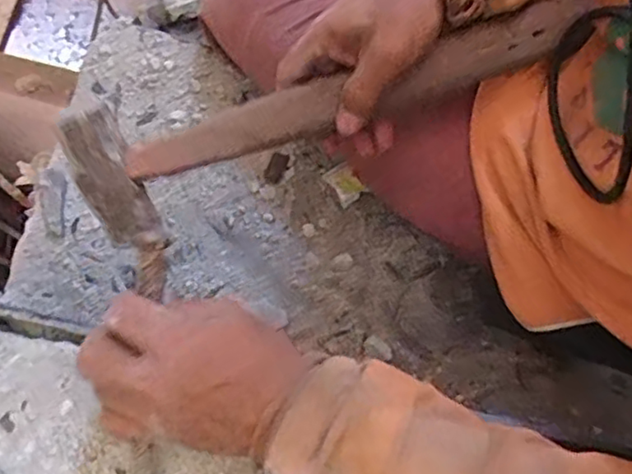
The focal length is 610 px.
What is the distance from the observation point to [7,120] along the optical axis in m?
1.64

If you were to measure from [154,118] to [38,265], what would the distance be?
0.17 meters

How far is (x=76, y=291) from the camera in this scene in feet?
1.80

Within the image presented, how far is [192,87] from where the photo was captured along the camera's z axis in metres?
0.58

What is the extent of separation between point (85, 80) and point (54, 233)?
0.15 meters

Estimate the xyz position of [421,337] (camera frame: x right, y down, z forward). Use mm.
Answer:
(96, 91, 562)

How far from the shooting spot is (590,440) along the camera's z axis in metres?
0.55

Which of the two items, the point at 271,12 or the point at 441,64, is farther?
the point at 271,12

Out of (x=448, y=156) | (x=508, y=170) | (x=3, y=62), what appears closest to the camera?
(x=508, y=170)

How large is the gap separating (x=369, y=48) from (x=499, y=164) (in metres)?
0.13

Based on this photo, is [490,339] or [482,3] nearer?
[482,3]

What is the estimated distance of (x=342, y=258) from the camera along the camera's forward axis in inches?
22.32

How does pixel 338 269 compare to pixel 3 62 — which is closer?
pixel 338 269

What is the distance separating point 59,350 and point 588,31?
0.40 meters

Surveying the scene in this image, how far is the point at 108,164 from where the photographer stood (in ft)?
1.29

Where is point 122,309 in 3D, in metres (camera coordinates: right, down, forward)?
(-0.102, 0.038, 0.318)

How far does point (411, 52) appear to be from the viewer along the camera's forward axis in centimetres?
37.5

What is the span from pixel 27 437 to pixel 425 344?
334 millimetres

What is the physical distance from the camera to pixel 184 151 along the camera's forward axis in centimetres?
40.5

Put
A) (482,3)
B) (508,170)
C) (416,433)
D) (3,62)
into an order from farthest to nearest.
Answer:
(3,62) → (508,170) → (482,3) → (416,433)

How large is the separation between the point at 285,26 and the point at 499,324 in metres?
0.32

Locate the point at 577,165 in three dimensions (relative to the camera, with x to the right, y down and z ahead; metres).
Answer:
(0.153, -0.042, 0.360)

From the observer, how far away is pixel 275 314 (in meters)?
0.55
